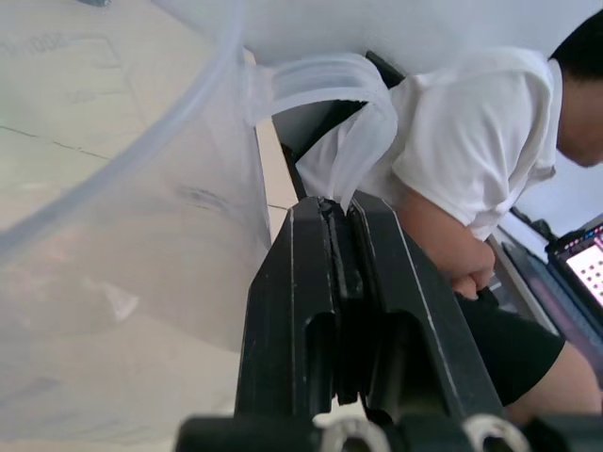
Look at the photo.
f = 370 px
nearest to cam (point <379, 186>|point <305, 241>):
point <305, 241>
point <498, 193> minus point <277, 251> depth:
0.526 m
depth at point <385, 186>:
0.662 m
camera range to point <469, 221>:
0.594 m
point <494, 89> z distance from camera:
0.566 m
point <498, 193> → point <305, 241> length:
0.613 m
